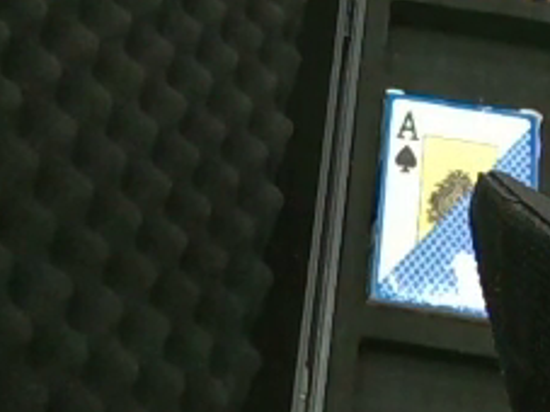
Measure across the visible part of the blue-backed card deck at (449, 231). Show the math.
Physical size ≈ 8.8 cm
Endpoints: (439, 309), (466, 105)
Size in the image = sqrt((466 - 439)^2 + (309 - 105)^2) = 206 px
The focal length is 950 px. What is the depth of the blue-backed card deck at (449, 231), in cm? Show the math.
Depth = focal length * physical size / size in the image = 950 * 8.8 / 206 = 40.6 cm
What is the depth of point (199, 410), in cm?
33.8
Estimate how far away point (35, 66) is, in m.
0.308
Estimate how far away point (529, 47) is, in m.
0.446
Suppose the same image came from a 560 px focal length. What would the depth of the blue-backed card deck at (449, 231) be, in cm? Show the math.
Depth = focal length * physical size / size in the image = 560 * 8.8 / 206 = 23.9 cm
